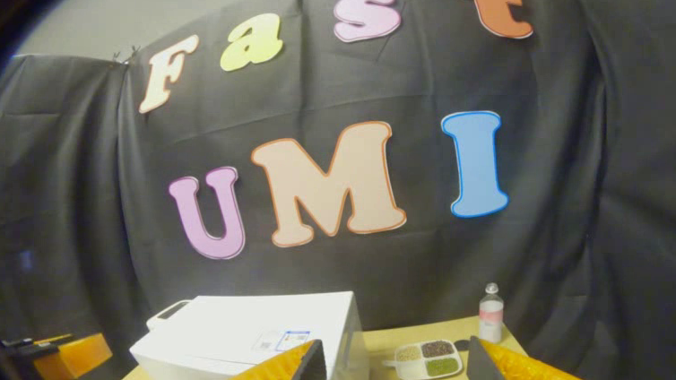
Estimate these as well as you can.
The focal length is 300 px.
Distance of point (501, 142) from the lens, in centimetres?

63.9 centimetres.

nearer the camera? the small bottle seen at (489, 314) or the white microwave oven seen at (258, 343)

The white microwave oven.

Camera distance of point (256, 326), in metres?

0.441 metres.

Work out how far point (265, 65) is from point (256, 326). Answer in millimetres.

741 millimetres.

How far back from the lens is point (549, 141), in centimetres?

59.9 centimetres.

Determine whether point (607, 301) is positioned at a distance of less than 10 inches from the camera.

No.

